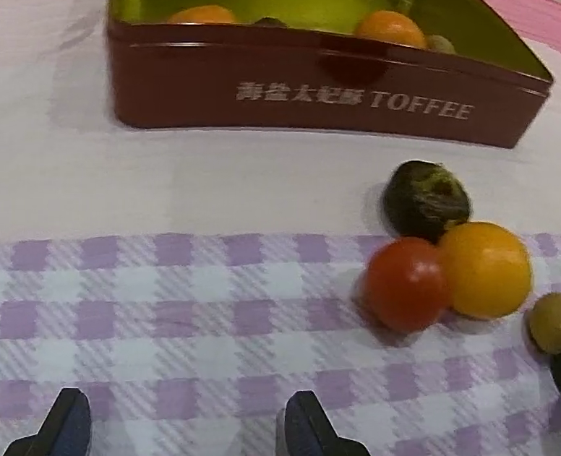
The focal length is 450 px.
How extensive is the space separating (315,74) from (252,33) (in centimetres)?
3.3

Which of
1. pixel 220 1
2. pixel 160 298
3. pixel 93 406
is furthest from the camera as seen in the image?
pixel 220 1

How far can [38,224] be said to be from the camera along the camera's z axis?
0.478 ft

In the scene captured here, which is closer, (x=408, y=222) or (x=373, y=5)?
(x=408, y=222)

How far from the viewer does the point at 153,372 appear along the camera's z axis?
126mm

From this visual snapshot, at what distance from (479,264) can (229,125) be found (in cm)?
11.9

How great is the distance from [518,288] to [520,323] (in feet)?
0.115

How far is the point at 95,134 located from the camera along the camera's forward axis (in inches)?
6.99

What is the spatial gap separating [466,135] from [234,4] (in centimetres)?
16.6

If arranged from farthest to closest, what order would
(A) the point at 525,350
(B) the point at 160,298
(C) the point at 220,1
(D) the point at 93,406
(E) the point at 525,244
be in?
(C) the point at 220,1 > (E) the point at 525,244 > (A) the point at 525,350 > (B) the point at 160,298 > (D) the point at 93,406

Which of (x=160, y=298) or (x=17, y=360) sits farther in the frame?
(x=160, y=298)

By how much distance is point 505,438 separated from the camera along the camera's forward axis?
0.456 ft

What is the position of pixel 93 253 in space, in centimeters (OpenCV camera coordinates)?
(-6.4, 0.8, 14.4)

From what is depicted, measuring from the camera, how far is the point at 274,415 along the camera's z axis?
0.416 feet

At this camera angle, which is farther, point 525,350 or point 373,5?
point 373,5

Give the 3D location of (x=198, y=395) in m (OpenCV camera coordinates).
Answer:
(-0.024, 0.050, 0.125)

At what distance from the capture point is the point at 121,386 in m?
0.120

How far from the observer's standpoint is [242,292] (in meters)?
0.149

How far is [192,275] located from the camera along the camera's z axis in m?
0.148

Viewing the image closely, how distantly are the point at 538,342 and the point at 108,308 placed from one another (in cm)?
16.9

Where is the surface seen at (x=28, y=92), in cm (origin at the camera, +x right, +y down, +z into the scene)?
(-11.9, -7.1, 18.7)

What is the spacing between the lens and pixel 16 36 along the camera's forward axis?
0.708 feet

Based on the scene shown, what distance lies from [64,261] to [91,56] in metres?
0.130
